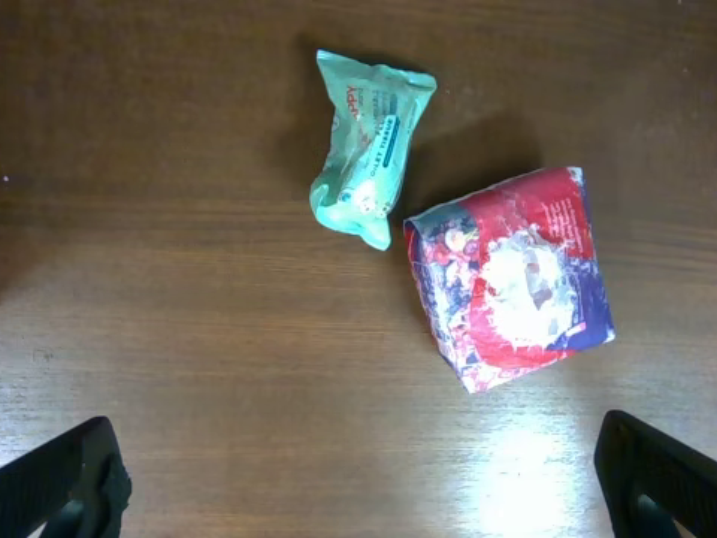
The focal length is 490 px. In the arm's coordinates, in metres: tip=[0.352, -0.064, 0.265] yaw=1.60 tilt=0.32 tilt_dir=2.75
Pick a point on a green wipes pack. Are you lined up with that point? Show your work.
Green wipes pack: pixel (378, 94)
Where the gripper would land: (310, 256)
Offset right in the image ≈ 0.043 m
Offset up in the image ≈ 0.111 m
Image right, in the arm's axes = (cos(yaw), sin(yaw)) = (cos(1.60), sin(1.60)) = (-0.029, 1.000)
Image up, in the arm's axes = (-sin(yaw), cos(yaw)) = (-1.000, -0.029)
Move = offset right × image right + offset up × image up = 0.043 × (-0.029, 1.000) + 0.111 × (-1.000, -0.029) = (-0.112, 0.040) m
New position = tip + move = (0.352, -0.064) + (-0.112, 0.040) = (0.240, -0.024) m
Distance to move = √((-0.112)² + 0.040²) = 0.119 m
Lined up (within 0.02 m)? 0.119 ≥ 0.02, so no
